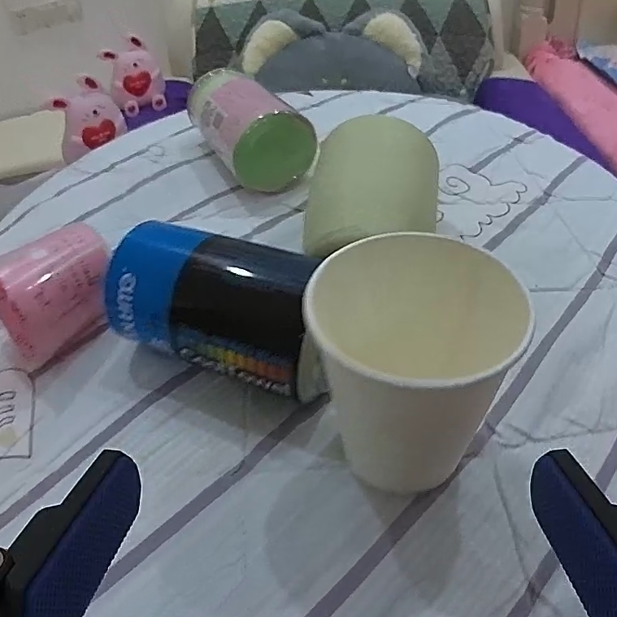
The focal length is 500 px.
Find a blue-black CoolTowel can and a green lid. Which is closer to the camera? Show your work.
Blue-black CoolTowel can: at (214, 301), depth ≈ 20.3 cm
Green lid: at (277, 147), depth ≈ 33.7 cm
Comparison: 20.3 < 33.7
Closer to the camera: blue-black CoolTowel can
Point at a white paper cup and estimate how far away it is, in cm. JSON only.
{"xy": [417, 323], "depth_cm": 18.9}
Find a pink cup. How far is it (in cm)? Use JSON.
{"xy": [47, 287], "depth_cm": 22.2}
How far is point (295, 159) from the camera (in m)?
0.35
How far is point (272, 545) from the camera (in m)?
0.18
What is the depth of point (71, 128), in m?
0.65
